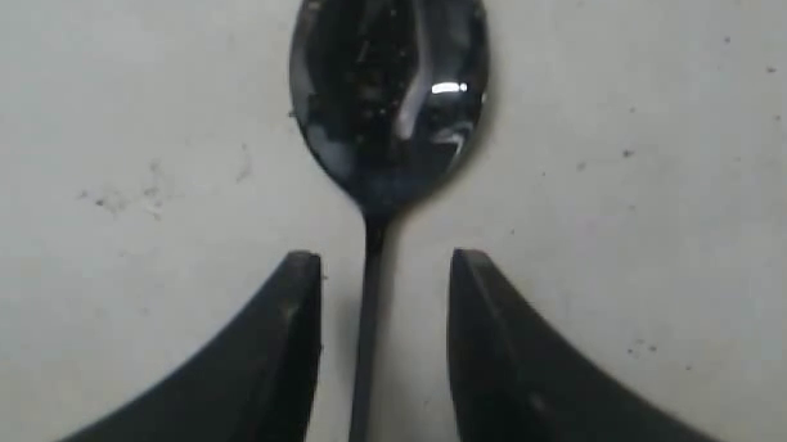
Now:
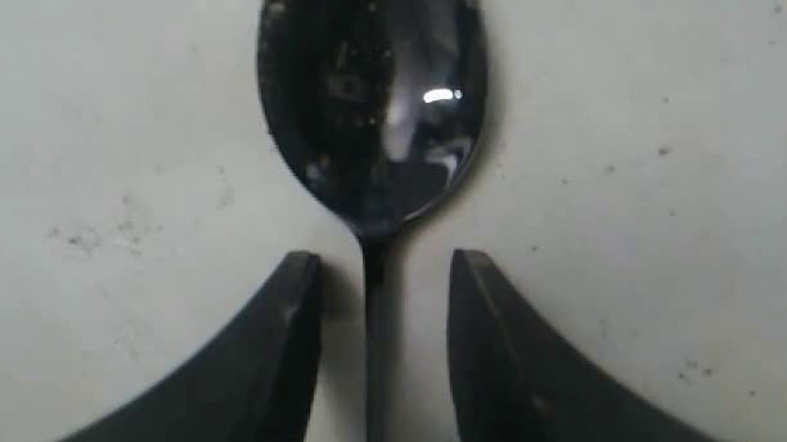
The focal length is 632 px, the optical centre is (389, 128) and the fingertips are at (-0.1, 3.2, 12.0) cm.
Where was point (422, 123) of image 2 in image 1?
[430, 111]
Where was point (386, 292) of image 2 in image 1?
[383, 262]
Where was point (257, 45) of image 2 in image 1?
[292, 38]
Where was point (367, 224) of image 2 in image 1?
[371, 202]
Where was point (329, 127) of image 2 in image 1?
[346, 115]
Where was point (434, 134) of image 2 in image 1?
[440, 118]
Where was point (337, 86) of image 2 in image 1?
[356, 79]
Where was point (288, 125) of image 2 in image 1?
[311, 110]
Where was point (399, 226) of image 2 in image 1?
[400, 204]
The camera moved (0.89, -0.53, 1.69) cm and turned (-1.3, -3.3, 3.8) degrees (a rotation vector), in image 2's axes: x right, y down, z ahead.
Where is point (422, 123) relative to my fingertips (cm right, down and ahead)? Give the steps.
In image 1: (430, 111)
Lens distortion: small
Corrected for the turn = (430, 111) rotated by (1.3, 3.3, -3.8) degrees = (465, 93)
Parallax in x = 465 - 422 = 43 px
Pixels from centre = 465 - 389 = 76 px
Depth = (focal length × move right - pixels from centre × move ahead) / parallax = (632 × 0.89 - 76 × 1.69) / 43 = (562.48 - 128.44) / 43 = 434.04 / 43 = 10.1 cm
Right of the camera = (x - centre x) × depth / focal length = (422 - 389) × 10.1 / 632 = 0.5 cm
Down from the camera = (y - centre y) × depth / focal length = (123 - 128) × 10.1 / 632 = -0.1 cm
From the fingertips = (right, down, depth) - fingertips = (0.5, -0.1, 10.1) - (-0.1, 3.2, 12.0) = (0.6, -3.3, -1.9) cm
Between the fingers? no
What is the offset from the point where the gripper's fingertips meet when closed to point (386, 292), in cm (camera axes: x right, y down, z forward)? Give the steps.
In image 1: (383, 262)
Lens distortion: small
Corrected for the turn = (383, 262) rotated by (1.3, 3.3, -3.8) degrees = (428, 246)
Parallax in y = 246 - 292 = -46 px
Pixels from centre = 246 - 128 = 118 px
Depth = (focal length × move down - pixels from centre × move ahead) / parallax = (632 × (-0.53) - 118 × 1.69) / (-46) = (-334.96 - 199.42) / (-46) = -534.38 / (-46) = 11.6 cm
Right of the camera = (x - centre x) × depth / focal length = (386 - 389) × 11.6 / 632 = -0.1 cm
Down from the camera = (y - centre y) × depth / focal length = (292 - 128) × 11.6 / 632 = 3.0 cm
From the fingertips = (right, down, depth) - fingertips = (-0.1, 3.0, 11.6) - (-0.1, 3.2, 12.0) = (0.0, -0.2, -0.4) cm
Between the fingers? yes
